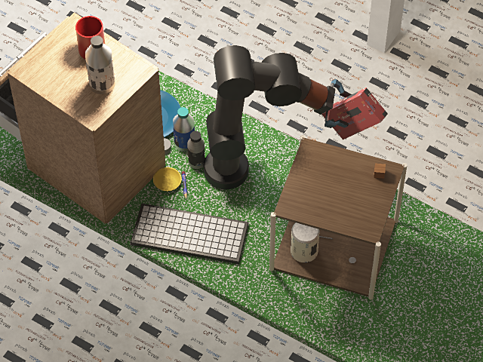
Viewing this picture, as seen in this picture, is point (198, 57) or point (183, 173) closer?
point (183, 173)

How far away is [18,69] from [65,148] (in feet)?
0.81

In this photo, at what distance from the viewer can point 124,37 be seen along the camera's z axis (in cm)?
553.1

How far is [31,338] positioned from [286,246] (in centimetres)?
104.3

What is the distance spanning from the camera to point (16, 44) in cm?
551.3

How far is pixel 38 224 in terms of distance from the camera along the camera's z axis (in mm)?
5112

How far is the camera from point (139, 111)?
4.09 meters

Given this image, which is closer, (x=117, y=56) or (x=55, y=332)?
(x=117, y=56)

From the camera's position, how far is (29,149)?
4.30 meters

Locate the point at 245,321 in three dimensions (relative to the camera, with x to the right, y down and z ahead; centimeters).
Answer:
(1.3, 43.9, 491.8)

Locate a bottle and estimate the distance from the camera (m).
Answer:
(196,150), 4.332 m

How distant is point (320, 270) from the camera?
4220mm

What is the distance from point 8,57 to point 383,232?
5.862 feet

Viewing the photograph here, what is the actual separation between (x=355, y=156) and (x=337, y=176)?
0.08 m

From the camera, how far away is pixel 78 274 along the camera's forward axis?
5.01m

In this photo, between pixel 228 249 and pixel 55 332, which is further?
pixel 55 332

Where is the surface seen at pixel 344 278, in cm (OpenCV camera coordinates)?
(27.5, 26.1, 420.6)

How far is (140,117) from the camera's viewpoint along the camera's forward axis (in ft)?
13.49
